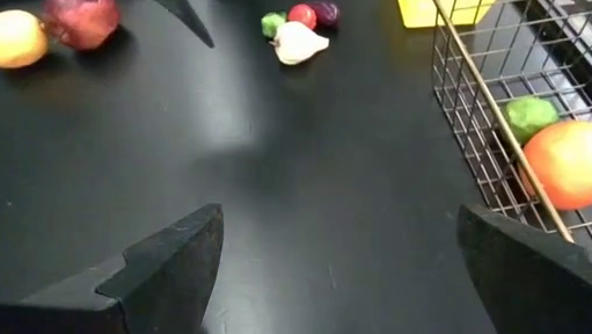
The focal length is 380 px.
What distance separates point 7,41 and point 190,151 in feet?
0.791

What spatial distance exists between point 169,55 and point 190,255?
1.366 ft

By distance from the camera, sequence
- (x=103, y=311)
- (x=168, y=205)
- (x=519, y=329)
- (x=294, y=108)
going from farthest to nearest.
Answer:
(x=294, y=108)
(x=168, y=205)
(x=519, y=329)
(x=103, y=311)

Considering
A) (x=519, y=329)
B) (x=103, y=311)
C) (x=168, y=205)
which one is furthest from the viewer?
(x=168, y=205)

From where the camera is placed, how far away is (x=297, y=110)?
398mm

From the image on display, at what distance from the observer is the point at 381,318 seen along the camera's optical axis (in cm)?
29.3

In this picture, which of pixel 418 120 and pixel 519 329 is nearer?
pixel 519 329

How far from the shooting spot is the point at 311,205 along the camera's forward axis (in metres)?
0.344

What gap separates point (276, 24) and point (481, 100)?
0.791ft

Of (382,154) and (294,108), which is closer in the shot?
(382,154)

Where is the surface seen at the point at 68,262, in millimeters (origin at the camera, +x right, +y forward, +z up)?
(-195, 334, -82)

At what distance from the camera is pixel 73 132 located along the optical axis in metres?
0.404

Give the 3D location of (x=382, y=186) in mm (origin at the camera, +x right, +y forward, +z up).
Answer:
(81, 348, -18)

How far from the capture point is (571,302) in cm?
6.5

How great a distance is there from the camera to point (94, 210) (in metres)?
0.357

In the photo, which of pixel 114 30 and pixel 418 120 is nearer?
pixel 418 120

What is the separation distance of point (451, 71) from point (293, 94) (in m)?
0.178

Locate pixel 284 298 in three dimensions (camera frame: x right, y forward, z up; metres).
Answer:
(-0.009, 0.306, -0.106)

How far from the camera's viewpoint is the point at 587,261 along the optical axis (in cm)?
6.7

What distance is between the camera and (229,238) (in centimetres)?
33.4

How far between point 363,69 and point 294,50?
0.079 meters

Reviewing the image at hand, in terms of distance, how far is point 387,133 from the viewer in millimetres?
376

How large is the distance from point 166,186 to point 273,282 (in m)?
0.140
